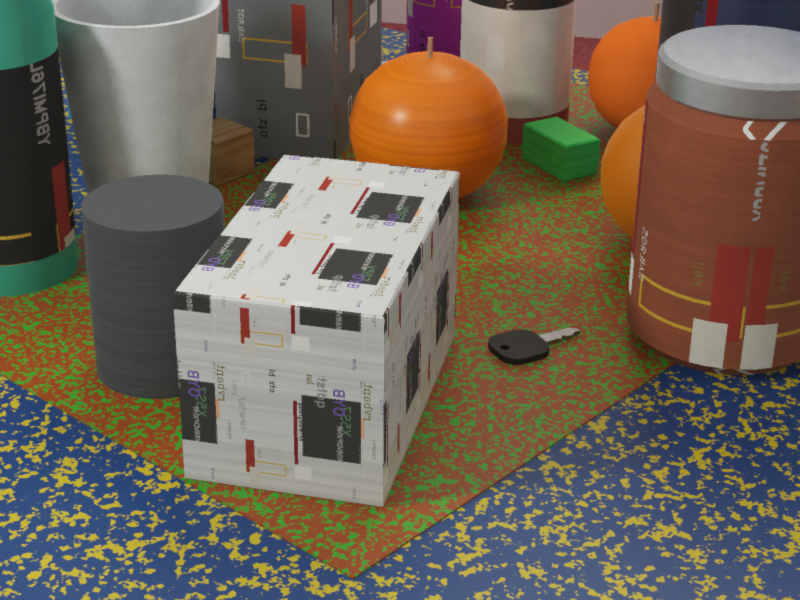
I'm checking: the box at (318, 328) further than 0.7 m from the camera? No
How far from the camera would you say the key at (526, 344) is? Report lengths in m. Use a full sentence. The scene depth at the key at (526, 344) is 0.63 m.
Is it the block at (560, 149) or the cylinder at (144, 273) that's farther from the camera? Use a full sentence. Looking at the block at (560, 149) and the cylinder at (144, 273), the one further back is the block.
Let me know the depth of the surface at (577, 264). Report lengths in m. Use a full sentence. The surface at (577, 264) lies at roughly 0.70 m from the camera.
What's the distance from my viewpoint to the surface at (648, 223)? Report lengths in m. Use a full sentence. The camera is separated from the surface at (648, 223) by 0.61 m.
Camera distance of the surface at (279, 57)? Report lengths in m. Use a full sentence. The camera is separated from the surface at (279, 57) by 0.79 m.
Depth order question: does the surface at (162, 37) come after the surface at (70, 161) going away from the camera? No
